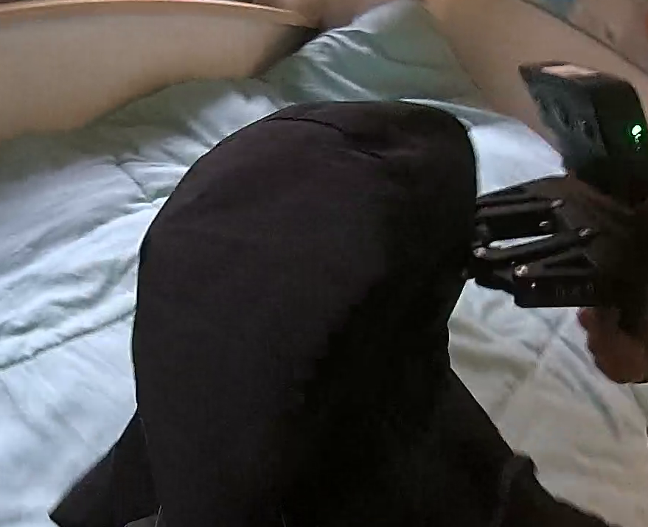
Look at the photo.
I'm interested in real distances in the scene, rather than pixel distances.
measured distance the spot at pixel 63,50 to the spot at pixel 542,317: 76.4 cm
distant one of the spot at pixel 598,231, the spot at pixel 88,454: the spot at pixel 88,454
the spot at pixel 70,206 depth estimate: 45.4 cm
the spot at pixel 88,454 → the spot at pixel 99,178 length: 36.2 cm
the spot at pixel 70,206 distance from the spot at pixel 598,231: 49.2 cm
farther from viewpoint the spot at pixel 381,142 vs the spot at pixel 63,50: the spot at pixel 63,50
